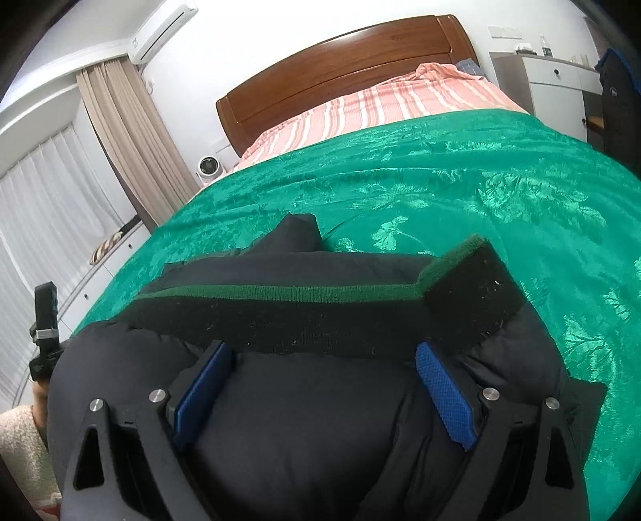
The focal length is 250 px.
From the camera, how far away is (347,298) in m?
0.11

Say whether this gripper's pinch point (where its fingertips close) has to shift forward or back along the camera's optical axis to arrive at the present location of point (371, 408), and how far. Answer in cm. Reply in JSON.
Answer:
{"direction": "back", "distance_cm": 4.4}

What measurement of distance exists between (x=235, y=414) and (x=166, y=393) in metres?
0.03

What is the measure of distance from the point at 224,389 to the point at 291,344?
39mm

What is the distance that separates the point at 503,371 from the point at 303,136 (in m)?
1.23

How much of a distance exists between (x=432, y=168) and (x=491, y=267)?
0.24 meters

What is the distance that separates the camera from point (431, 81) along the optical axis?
2.933 ft

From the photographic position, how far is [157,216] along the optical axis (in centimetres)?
177.9

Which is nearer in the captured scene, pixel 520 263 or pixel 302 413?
pixel 302 413

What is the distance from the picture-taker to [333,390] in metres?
0.09

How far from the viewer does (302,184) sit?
0.43m

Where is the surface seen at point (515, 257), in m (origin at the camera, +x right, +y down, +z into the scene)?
(0.144, -0.014, 0.142)

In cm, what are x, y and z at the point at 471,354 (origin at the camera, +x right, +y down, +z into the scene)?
(7.1, 3.8, 9.8)

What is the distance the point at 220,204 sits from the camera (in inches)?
24.06

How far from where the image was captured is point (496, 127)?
1.119 feet

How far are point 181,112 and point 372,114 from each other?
1.88 m

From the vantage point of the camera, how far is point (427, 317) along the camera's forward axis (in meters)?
0.10

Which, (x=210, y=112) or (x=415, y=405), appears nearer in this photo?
(x=415, y=405)

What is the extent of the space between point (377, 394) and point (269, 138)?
1581 mm

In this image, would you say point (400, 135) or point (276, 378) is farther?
point (400, 135)

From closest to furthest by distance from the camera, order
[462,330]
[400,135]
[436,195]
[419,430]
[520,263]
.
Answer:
1. [419,430]
2. [462,330]
3. [520,263]
4. [436,195]
5. [400,135]

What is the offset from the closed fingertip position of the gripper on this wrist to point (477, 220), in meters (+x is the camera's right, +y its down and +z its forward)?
(0.141, -0.087, 0.060)

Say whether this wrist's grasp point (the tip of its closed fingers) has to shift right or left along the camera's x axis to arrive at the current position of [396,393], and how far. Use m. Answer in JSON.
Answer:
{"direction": "right", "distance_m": 0.030}

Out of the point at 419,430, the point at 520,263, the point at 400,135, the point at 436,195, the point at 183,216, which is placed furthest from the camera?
the point at 183,216

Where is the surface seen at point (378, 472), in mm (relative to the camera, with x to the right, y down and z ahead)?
(20, 72, 67)

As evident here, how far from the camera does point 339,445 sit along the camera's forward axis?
7.3 cm

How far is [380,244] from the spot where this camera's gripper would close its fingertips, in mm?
123
